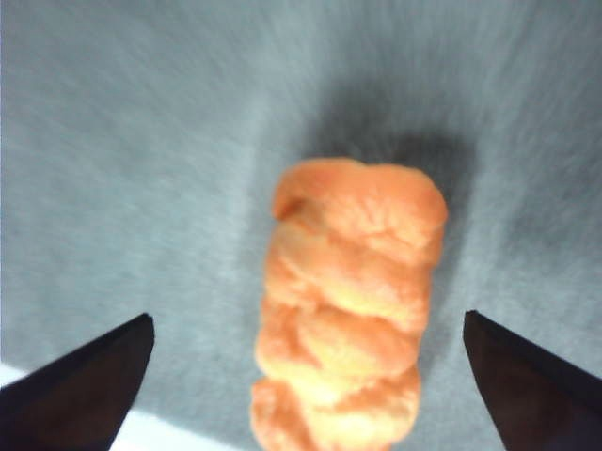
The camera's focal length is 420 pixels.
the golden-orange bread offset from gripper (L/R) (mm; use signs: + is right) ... 11
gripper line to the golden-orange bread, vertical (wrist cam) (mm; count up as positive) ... 7
